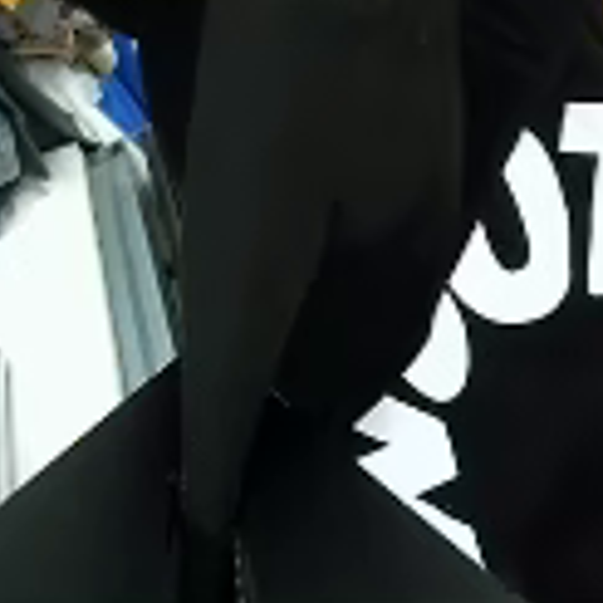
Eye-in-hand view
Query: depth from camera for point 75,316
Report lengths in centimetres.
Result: The camera depth at point 75,316 is 86.4 cm.
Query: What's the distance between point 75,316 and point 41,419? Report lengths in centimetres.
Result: A string stretched from point 75,316 to point 41,419 would measure 11.5 cm.
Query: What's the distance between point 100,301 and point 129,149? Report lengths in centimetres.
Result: A straight line from point 100,301 to point 129,149 would be 24.9 cm long.
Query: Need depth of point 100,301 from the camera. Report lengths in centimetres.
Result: From the lens, point 100,301 is about 86.9 cm away.
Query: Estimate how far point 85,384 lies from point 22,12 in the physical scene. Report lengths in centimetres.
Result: The straight-line distance between point 22,12 and point 85,384 is 33.1 cm.
